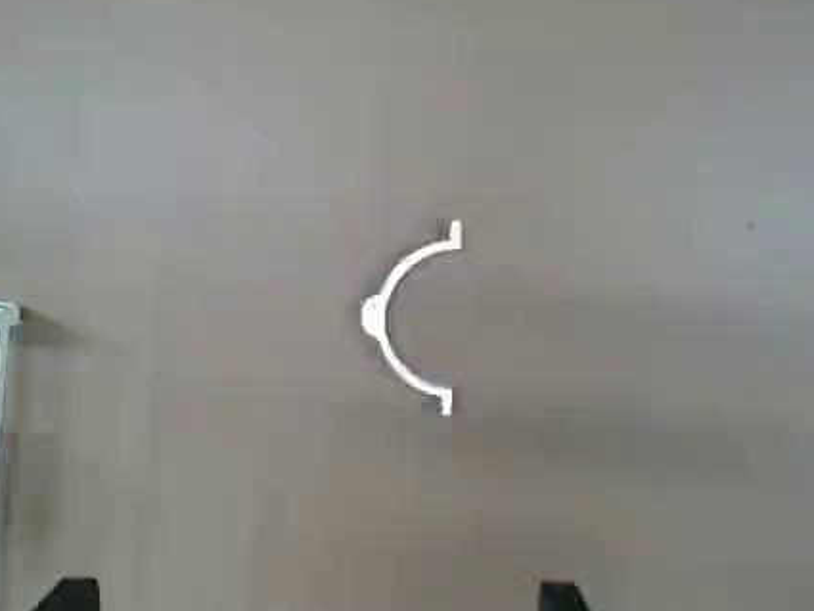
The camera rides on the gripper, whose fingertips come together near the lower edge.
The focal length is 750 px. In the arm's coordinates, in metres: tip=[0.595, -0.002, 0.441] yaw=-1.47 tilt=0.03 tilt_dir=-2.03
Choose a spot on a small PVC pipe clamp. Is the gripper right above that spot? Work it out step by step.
Small PVC pipe clamp: at (374, 316)
Going straight down, the gripper lands at: (350, 337)
Error right in the picture ≈ 0.020 m
Error up in the picture ≈ 0.017 m
Picture right, in the arm's axes = (cos(yaw), sin(yaw)) = (cos(-1.47), sin(-1.47)) = (0.101, -0.995)
Picture up, in the arm's axes = (-sin(yaw), cos(yaw)) = (0.995, 0.101)
Move = error right · picture right + error up · picture up = 0.020 · (0.101, -0.995) + 0.017 · (0.995, 0.101) = (0.019, -0.018) m
Goal = tip + move = (0.595, -0.002) + (0.019, -0.018) = (0.614, -0.020) m
Length of the move = √(0.019² + (-0.018)²) = 0.026 m
Lined up (within 0.02 m)? 0.026 ≥ 0.02, so no
